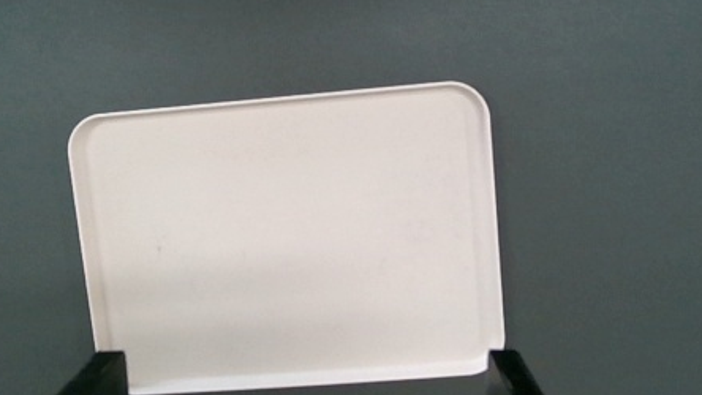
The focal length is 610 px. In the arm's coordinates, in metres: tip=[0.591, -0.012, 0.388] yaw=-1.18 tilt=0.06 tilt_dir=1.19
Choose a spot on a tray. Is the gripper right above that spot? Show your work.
Tray: at (285, 237)
Where the gripper would land: (352, 173)
Error right in the picture ≈ -0.062 m
Error up in the picture ≈ -0.058 m
Picture right, in the arm's axes = (cos(yaw), sin(yaw)) = (cos(-1.18), sin(-1.18)) = (0.381, -0.925)
Picture up, in the arm's axes = (-sin(yaw), cos(yaw)) = (0.925, 0.381)
Move = error right × picture right + error up × picture up = -0.062 × (0.381, -0.925) + (-0.058) × (0.925, 0.381) = (-0.077, 0.035) m
Goal = tip + move = (0.591, -0.012) + (-0.077, 0.035) = (0.514, 0.023) m
Distance to move = √((-0.077)² + 0.035²) = 0.085 m
Lined up (within 0.02 m)? 0.085 ≥ 0.02, so no
